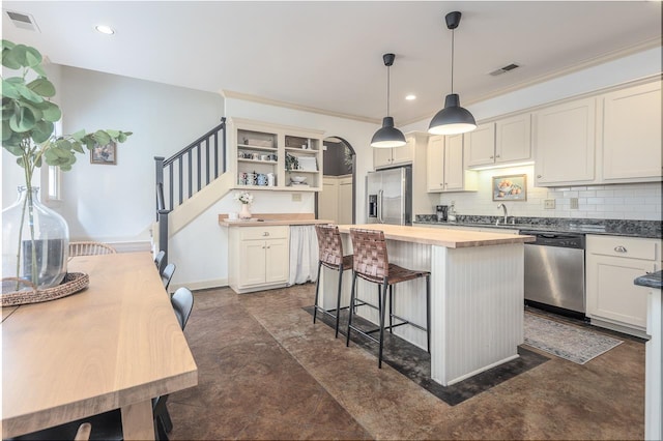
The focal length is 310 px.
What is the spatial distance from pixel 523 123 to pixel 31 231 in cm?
457

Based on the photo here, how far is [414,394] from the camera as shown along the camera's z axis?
193 cm

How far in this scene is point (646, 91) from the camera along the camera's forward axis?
2824 mm

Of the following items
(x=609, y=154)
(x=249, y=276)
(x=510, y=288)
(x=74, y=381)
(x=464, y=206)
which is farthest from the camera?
(x=464, y=206)

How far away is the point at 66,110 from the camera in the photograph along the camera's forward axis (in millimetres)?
4309

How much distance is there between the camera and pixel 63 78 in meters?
4.29

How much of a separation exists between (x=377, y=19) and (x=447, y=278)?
2233 mm

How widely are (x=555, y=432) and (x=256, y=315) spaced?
261 centimetres

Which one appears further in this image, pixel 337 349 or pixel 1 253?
pixel 337 349

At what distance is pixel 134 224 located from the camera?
4.78m

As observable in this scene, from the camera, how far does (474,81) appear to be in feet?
13.1

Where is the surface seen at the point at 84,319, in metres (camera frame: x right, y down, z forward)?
(-0.83, 0.33, 1.04)

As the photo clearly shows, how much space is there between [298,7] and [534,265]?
3.47 m

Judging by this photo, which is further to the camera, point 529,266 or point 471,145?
point 471,145

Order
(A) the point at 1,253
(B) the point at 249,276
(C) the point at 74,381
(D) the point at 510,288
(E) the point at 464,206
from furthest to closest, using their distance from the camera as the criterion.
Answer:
(E) the point at 464,206 > (B) the point at 249,276 > (D) the point at 510,288 > (A) the point at 1,253 > (C) the point at 74,381

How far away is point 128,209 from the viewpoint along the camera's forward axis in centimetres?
473

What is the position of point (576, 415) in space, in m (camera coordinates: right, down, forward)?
(1.36, 1.09, 1.73)

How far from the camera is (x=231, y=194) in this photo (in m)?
4.52

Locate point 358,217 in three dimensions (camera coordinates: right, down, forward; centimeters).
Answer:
(50, -5, 568)

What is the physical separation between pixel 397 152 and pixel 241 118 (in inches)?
102

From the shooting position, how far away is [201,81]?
4039 mm

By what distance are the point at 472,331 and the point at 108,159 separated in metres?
5.23

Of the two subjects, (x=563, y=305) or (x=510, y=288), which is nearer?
(x=510, y=288)
